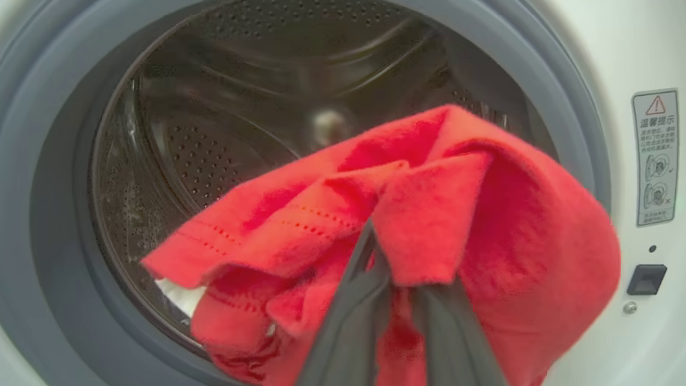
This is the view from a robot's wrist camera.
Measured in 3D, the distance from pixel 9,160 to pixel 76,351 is 0.112 m.
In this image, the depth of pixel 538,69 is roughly 0.166 m.
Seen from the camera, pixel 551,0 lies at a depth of 0.159 m.
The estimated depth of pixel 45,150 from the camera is 0.186 m.
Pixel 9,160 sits 0.182 m from the camera.
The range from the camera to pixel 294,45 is 0.453 m.
